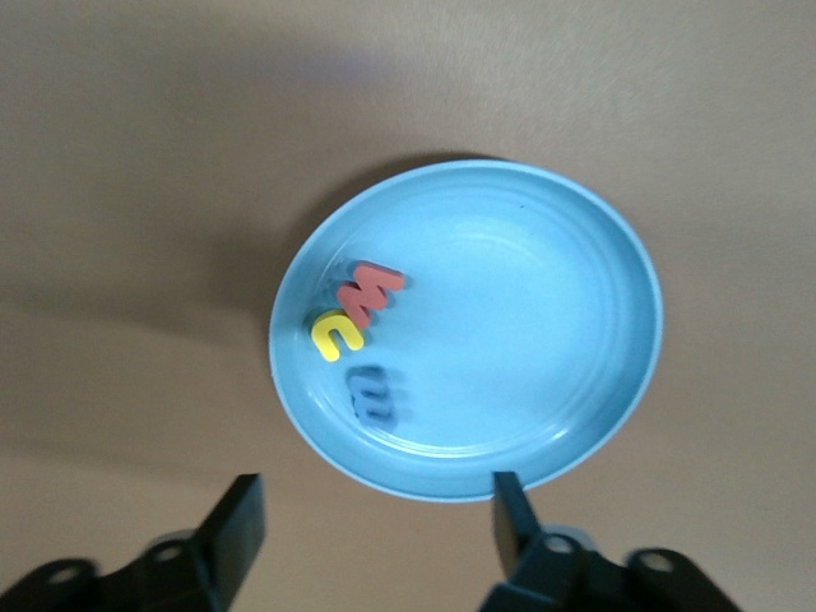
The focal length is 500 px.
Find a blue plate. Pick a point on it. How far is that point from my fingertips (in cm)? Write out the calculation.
Where the fingertips would meet: pixel (378, 487), depth: about 16.4 cm
Blue plate: pixel (536, 332), depth: about 26.6 cm
Forward = object depth - fingertip depth = 26.6 - 16.4 = 10.2 cm
Right of the fingertips: about 7.8 cm
Down from the fingertips: about -4.7 cm
Total distance = sqrt(forward^2 + right^2 + down^2) = sqrt(10.2^2 + 7.8^2 + (-4.7)^2) = 13.7 cm
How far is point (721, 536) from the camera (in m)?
0.352
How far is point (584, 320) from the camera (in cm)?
26.2
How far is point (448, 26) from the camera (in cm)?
20.6
